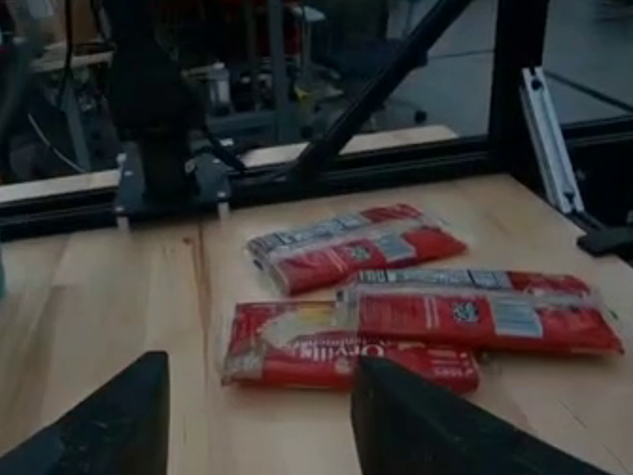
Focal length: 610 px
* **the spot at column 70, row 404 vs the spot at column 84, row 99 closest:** the spot at column 70, row 404
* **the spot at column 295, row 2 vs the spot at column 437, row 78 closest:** the spot at column 295, row 2
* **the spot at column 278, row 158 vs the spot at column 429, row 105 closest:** the spot at column 278, row 158
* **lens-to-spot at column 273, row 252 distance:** 0.53 m
